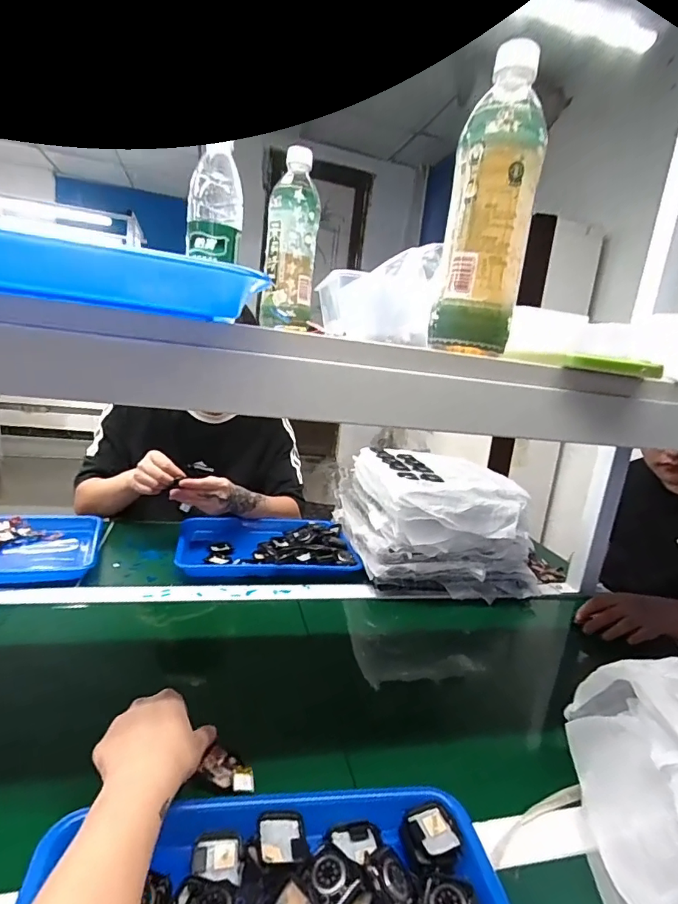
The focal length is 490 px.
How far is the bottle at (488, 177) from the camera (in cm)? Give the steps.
Edge pixels: (524, 37), (460, 353)
Physical size: about 24.8 cm
Size in pixels = sqrt((524 - 460)^2 + (353 - 37)^2) = 322 px
Distance from the camera = focal length * physical size / size in pixels = 490 * 24.8 / 322 = 37.7 cm
